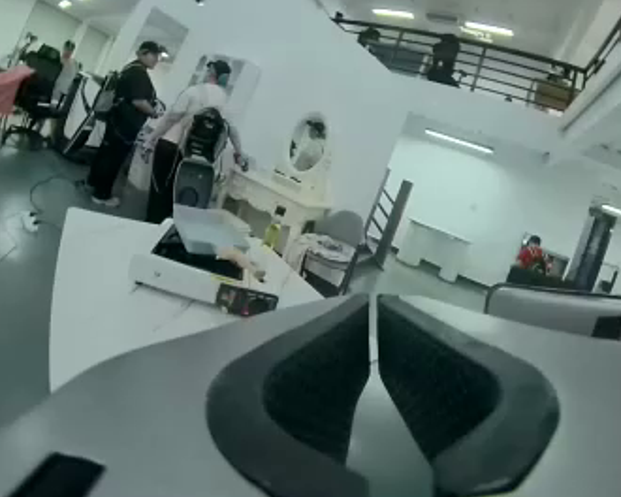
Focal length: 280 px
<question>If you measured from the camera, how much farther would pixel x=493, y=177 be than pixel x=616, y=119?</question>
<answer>The gap is 2.71 meters.</answer>
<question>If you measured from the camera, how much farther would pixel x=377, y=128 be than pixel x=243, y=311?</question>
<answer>The gap is 1.71 meters.</answer>
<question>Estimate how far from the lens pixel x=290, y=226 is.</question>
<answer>Roughly 2.41 meters from the viewpoint.</answer>
